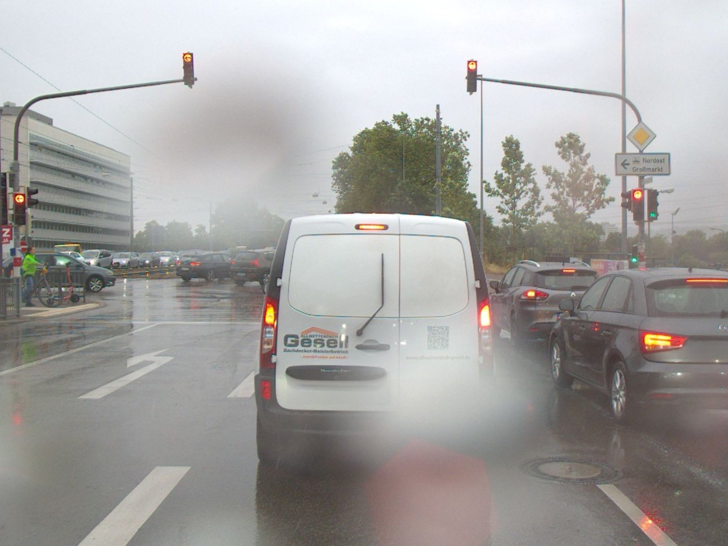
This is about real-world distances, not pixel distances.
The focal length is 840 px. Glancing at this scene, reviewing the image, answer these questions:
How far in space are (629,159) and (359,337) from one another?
18870mm

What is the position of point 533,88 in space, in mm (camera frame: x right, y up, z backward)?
(4745, 4915, -23146)

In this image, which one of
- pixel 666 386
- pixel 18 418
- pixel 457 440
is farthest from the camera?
pixel 18 418

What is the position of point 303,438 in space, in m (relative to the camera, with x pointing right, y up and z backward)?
(-0.41, -1.06, -5.66)

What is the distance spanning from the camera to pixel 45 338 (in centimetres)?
2352

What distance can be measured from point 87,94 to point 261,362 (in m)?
19.3

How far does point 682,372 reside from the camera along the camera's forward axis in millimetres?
7173

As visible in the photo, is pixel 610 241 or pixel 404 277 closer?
pixel 404 277

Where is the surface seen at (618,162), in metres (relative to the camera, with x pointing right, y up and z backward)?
(7.01, 2.89, -22.78)

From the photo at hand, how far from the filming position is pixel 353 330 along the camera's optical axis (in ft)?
18.8

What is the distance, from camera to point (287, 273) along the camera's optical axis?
18.9ft

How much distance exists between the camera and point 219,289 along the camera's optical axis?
5.71m

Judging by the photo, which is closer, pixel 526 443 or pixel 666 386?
pixel 526 443

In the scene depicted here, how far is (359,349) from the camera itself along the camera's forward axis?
5729 mm

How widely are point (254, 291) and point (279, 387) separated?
2.16 feet

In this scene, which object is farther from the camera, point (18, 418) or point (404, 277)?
point (18, 418)

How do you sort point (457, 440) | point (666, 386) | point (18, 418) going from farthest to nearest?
point (18, 418)
point (666, 386)
point (457, 440)

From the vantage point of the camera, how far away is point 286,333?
5.78 m

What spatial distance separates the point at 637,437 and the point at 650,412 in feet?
0.80

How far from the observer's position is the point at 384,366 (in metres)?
5.73

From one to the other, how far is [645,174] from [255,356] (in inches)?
756

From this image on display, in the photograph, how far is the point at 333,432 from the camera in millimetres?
5664

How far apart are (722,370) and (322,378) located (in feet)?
11.9
